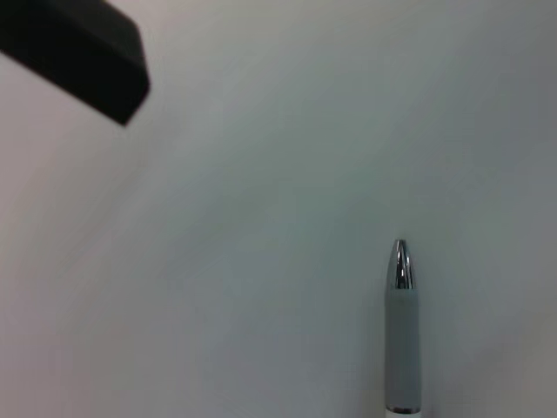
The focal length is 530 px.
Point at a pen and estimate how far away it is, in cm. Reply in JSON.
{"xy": [399, 335], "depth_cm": 18.7}
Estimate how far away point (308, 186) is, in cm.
19.7
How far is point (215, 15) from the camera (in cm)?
20.6
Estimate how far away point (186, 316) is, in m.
0.204
